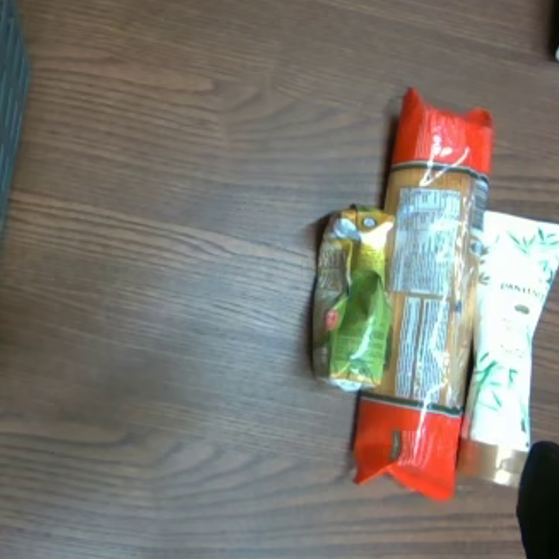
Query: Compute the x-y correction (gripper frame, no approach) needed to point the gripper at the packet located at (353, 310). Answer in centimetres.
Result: right: 9.3; down: 12.3
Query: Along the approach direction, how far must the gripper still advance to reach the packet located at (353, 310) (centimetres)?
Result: 27.0
